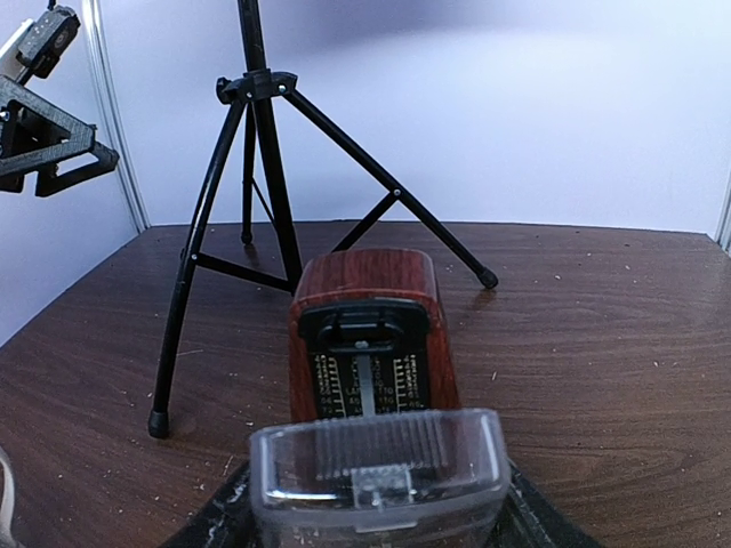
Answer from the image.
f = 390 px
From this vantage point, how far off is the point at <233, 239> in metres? 0.640 meters
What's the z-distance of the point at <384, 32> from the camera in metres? 0.497 meters
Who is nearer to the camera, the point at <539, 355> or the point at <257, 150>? the point at <539, 355>
